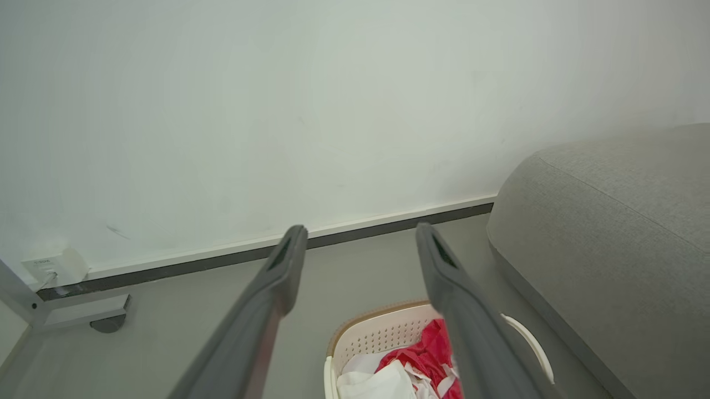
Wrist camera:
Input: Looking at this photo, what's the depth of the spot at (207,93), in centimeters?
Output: Around 52.9 centimeters
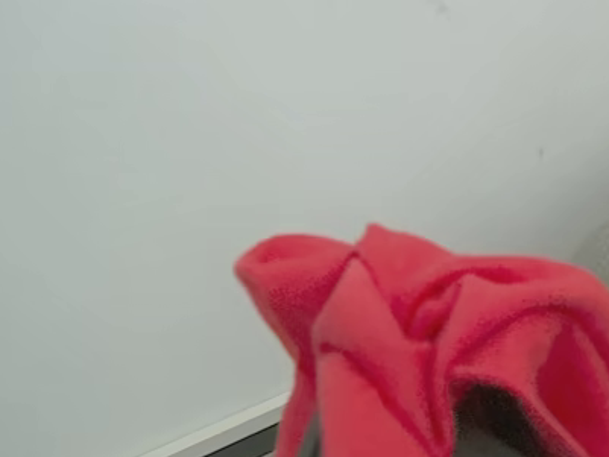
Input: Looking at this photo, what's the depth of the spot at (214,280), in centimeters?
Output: Around 68.3 centimeters
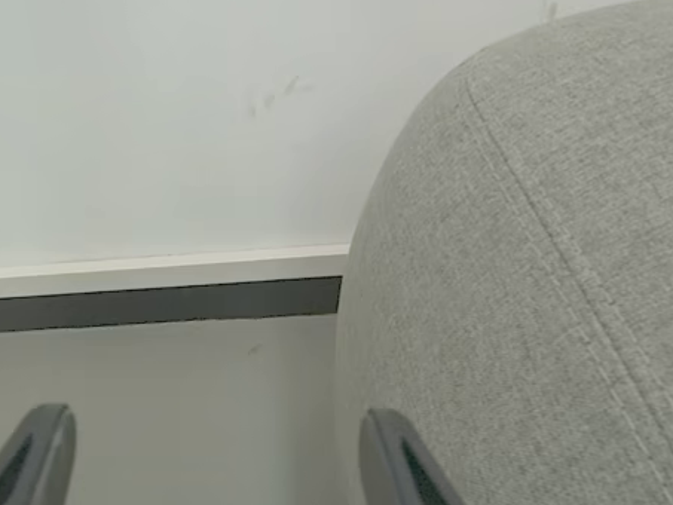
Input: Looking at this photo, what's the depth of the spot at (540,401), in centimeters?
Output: Around 18.2 centimeters
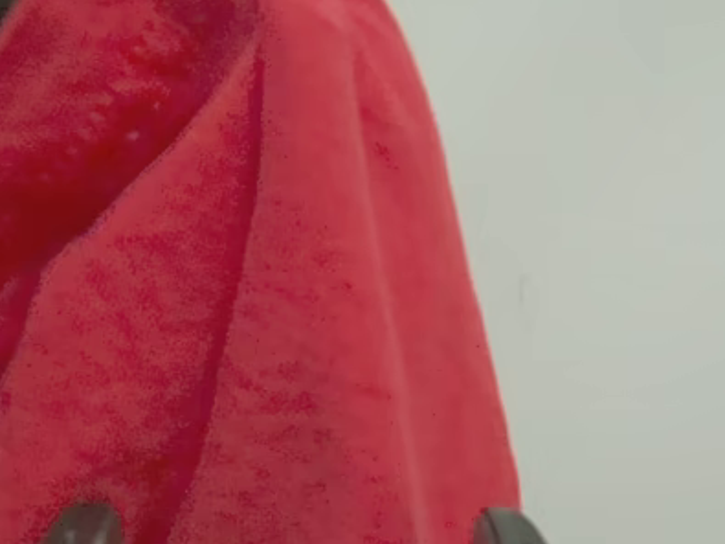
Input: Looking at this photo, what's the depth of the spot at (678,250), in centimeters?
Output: Around 52.6 centimeters
